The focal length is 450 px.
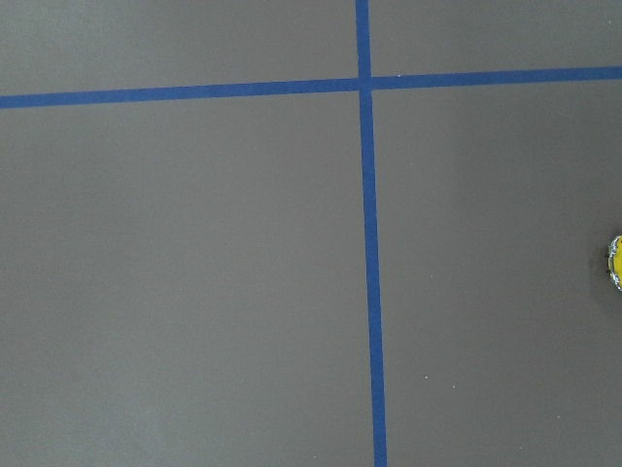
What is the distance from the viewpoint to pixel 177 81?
14.07 inches

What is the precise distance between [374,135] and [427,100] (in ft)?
0.16

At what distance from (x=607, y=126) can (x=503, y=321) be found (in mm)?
170

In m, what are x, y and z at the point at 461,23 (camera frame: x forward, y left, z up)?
(0.348, -0.116, 0.163)

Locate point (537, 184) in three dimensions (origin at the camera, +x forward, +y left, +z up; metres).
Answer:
(0.350, -0.176, 0.040)

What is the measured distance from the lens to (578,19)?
34.4cm

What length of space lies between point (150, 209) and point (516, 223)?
0.950 feet

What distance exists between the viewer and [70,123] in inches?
14.24

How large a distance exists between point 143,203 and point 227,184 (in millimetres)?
70

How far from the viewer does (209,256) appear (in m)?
0.36

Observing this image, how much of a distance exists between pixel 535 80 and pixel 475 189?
0.10 m

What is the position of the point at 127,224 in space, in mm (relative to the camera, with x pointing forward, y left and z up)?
(363, 147, 9)

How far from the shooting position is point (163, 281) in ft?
1.19

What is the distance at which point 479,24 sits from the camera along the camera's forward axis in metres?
0.35

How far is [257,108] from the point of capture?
35.6cm

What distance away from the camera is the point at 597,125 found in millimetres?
347

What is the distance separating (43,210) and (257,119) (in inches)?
7.43

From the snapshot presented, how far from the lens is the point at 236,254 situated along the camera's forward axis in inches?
14.18
